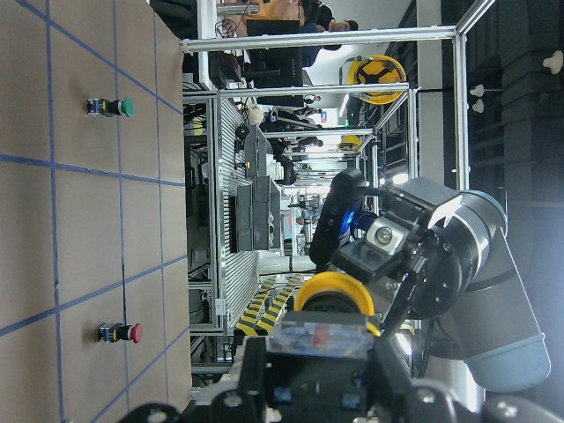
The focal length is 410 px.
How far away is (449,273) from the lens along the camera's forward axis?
0.28 meters

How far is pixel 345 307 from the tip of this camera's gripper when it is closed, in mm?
36

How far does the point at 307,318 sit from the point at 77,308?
0.71 m

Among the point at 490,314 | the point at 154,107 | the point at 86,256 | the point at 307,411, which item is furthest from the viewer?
the point at 154,107

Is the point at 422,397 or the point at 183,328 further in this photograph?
the point at 183,328

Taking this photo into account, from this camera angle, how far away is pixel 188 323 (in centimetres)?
140.9

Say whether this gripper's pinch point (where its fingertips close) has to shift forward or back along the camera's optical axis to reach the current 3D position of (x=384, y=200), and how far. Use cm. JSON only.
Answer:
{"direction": "forward", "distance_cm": 8.2}

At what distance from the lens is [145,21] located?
1086 mm

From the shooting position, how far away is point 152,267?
1.10 m

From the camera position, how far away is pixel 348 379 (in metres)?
0.13

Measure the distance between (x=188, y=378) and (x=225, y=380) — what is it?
139.8 centimetres

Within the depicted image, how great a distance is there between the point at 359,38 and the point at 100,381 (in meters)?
1.21

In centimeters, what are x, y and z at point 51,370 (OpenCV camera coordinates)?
(-38.1, 25.8, 66.6)

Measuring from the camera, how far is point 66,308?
711mm

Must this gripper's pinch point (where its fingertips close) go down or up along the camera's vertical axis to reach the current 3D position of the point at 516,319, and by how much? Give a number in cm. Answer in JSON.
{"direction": "down", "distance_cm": 4.1}

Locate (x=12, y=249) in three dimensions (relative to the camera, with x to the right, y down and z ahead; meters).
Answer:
(-0.391, 0.053, 0.586)

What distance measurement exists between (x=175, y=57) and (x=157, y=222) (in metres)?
0.56

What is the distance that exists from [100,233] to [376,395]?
807 millimetres

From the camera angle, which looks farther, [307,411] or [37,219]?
[37,219]

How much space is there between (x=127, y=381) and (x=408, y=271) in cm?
89.7

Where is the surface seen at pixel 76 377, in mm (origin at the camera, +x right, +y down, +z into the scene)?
(-375, 296, 734)

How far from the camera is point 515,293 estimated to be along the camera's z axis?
15.01 inches

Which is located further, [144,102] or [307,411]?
[144,102]

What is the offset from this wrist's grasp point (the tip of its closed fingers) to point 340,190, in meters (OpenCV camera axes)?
(0.034, -0.076, 0.178)

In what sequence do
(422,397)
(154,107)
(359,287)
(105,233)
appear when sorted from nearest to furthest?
(422,397) → (359,287) → (105,233) → (154,107)

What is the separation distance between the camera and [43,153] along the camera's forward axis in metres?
0.66

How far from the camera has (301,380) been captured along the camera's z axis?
13.5cm
